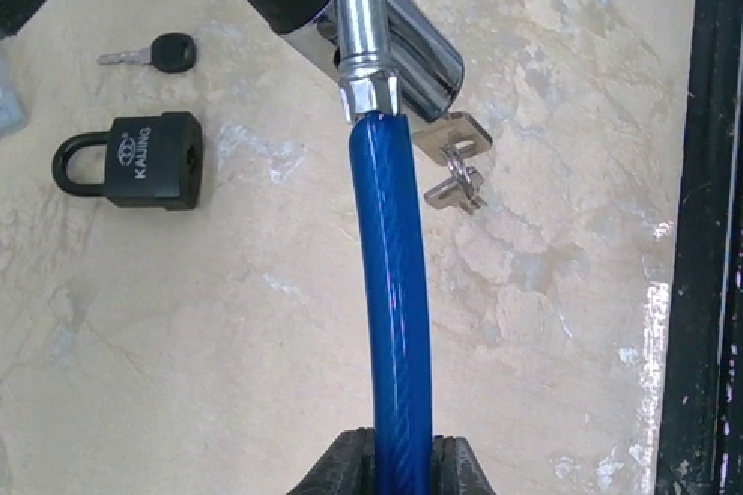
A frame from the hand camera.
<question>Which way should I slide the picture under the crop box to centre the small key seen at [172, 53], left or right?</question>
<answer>right</answer>
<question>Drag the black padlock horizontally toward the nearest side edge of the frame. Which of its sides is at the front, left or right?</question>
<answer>left</answer>
